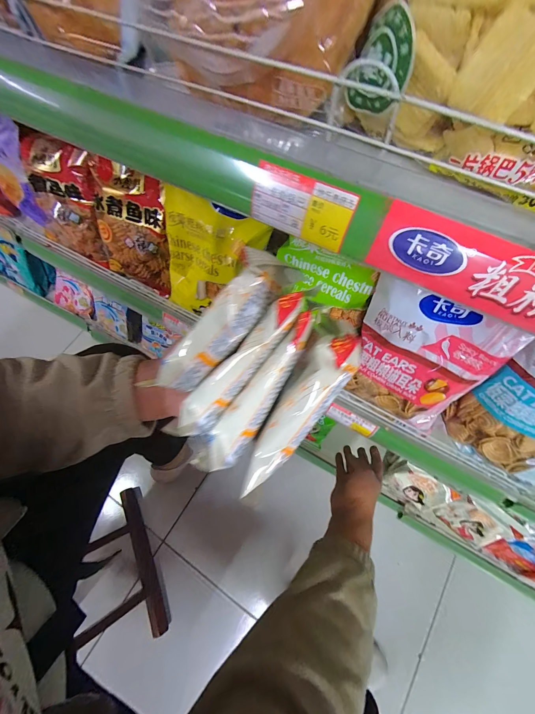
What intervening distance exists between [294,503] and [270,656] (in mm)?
526

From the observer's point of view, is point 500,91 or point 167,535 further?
point 167,535

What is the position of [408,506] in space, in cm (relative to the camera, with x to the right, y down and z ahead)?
(29.1, 31.0, 58.0)

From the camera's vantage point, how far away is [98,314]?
0.74 m

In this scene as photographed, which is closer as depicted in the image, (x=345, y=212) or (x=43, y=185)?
(x=345, y=212)

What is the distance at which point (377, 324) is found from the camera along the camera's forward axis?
0.29 meters

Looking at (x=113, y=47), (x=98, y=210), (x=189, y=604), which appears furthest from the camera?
(x=189, y=604)

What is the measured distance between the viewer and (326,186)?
0.566 ft

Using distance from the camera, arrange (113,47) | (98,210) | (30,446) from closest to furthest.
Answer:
(113,47), (30,446), (98,210)

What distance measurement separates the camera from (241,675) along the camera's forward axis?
24.7 cm

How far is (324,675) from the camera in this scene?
0.768ft

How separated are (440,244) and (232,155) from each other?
0.14 metres

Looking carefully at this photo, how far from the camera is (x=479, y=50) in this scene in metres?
0.12

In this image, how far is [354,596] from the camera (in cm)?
29.2

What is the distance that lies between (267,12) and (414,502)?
0.69m

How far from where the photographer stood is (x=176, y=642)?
59.8 centimetres

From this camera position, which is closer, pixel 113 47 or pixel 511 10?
pixel 511 10

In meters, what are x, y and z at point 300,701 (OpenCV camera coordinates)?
(0.026, 0.270, 0.220)

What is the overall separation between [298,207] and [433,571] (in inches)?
32.19

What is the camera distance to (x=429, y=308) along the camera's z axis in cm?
24.8

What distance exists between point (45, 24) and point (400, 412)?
0.46m

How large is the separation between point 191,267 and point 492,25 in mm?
332

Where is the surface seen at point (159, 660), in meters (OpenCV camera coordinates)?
(-0.223, 0.625, 0.579)
